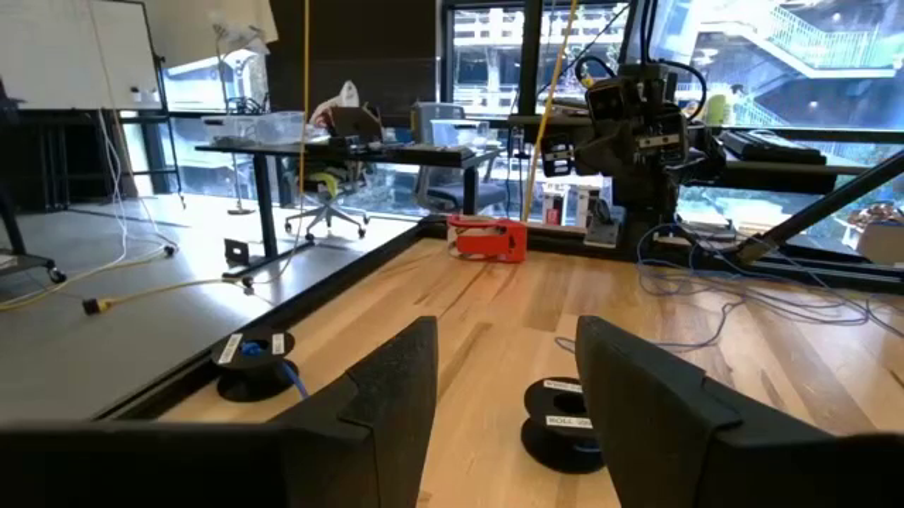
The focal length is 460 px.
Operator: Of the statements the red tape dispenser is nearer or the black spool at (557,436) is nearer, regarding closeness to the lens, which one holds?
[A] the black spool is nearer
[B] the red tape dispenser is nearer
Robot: A
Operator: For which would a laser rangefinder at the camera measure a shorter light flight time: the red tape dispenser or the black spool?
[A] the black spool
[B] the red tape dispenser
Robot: A
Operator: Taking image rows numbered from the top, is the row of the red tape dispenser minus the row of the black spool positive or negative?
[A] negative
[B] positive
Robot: A
